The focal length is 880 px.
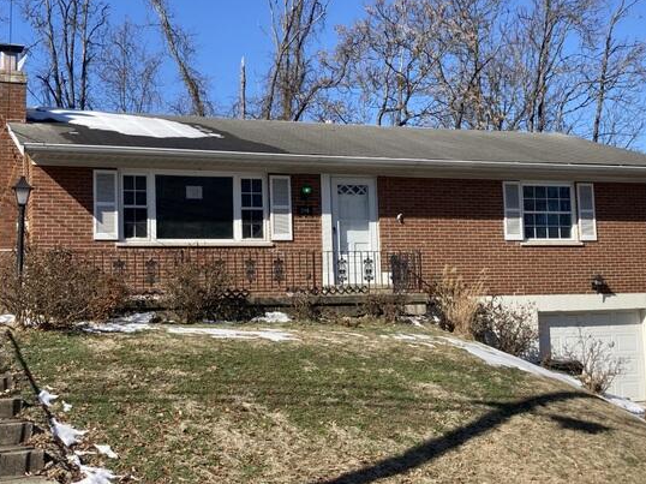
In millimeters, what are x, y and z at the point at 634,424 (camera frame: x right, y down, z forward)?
(3949, 2313, 11111)

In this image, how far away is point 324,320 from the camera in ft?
48.5

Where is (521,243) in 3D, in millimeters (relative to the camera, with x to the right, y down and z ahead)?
(3905, 24, 17236)

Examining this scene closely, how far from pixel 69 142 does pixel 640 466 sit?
9.84m

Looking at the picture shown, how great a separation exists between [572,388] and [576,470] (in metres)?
3.33

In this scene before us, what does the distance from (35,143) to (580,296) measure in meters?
10.6

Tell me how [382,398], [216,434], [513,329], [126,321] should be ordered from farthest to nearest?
[513,329], [126,321], [382,398], [216,434]

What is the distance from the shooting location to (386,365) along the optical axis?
441 inches

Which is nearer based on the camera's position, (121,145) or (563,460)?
(563,460)

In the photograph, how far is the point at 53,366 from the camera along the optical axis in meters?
9.76

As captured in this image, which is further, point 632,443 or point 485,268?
point 485,268

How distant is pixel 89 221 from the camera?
48.4ft

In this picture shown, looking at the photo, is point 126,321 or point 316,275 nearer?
point 126,321

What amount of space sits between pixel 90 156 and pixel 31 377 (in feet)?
19.6

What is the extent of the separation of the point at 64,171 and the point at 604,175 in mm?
10388

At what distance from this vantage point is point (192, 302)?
1375cm

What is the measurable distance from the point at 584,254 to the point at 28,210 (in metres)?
10.6

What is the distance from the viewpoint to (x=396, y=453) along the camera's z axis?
28.2 ft

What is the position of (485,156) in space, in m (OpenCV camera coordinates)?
(3.17, -1.66, 17.11)

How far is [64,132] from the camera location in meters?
15.2

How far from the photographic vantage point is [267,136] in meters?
17.6

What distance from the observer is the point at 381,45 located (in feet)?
112

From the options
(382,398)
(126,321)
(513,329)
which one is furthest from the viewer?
(513,329)
